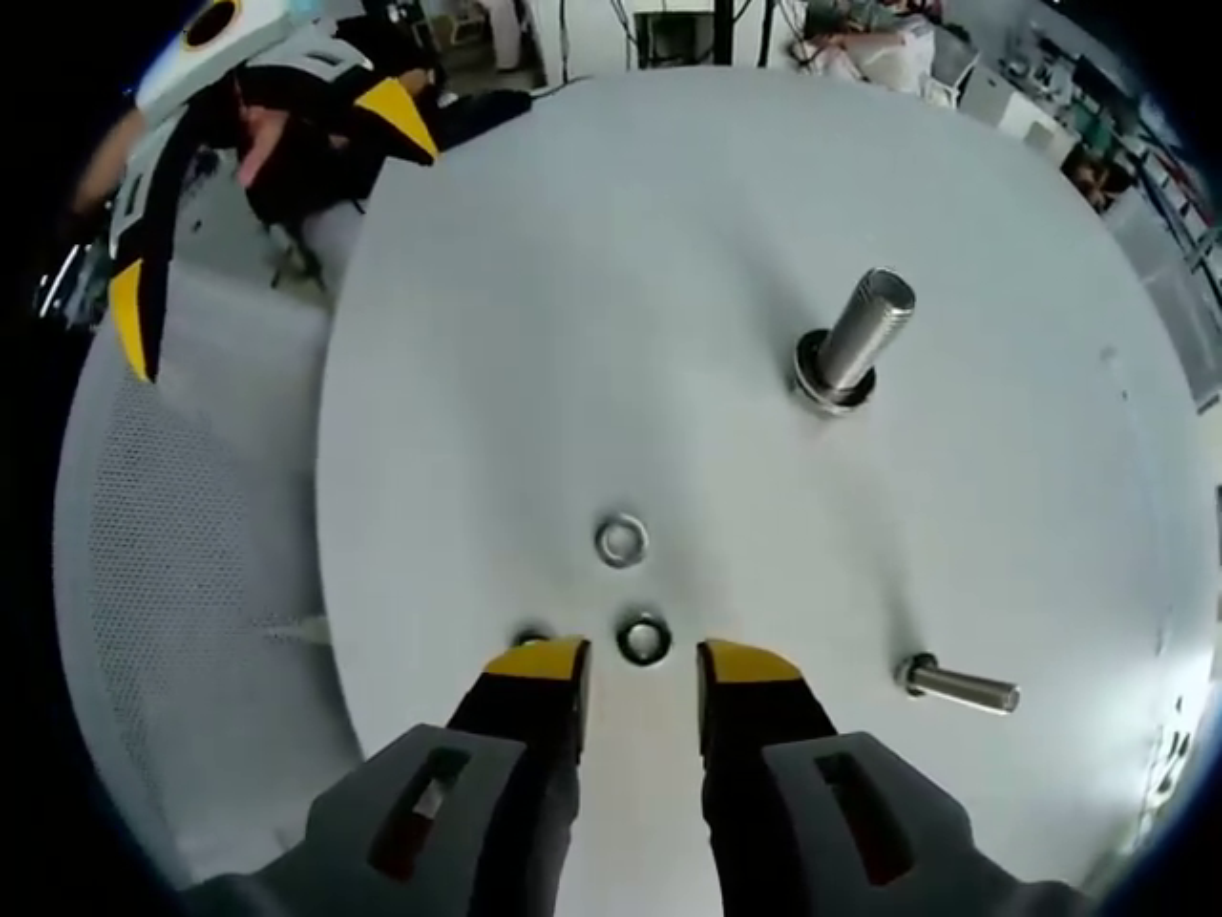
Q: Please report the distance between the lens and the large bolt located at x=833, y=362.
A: approx. 126 mm
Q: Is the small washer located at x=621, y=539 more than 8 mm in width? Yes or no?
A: yes
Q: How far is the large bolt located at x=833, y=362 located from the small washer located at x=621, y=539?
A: approx. 99 mm
